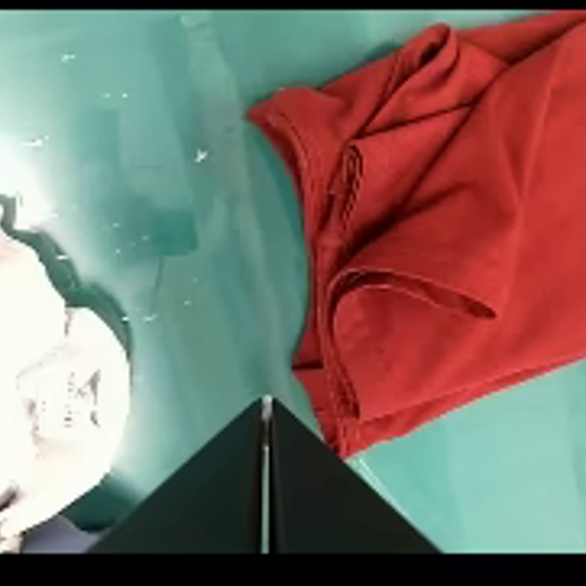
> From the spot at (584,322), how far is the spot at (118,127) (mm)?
I get 247 mm.
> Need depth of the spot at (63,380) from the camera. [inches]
Its depth is about 13.3 in.
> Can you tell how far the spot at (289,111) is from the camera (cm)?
The camera is 34.9 cm from the spot at (289,111).
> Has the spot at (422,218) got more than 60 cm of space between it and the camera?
nope
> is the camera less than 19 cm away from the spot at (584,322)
nope
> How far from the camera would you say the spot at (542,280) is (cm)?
Looks like 39.2 cm.
